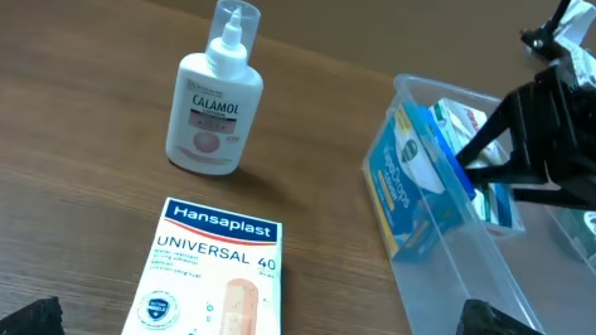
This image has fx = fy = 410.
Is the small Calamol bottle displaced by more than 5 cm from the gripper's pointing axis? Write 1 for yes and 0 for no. 0
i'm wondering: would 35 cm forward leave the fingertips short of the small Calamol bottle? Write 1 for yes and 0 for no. 0
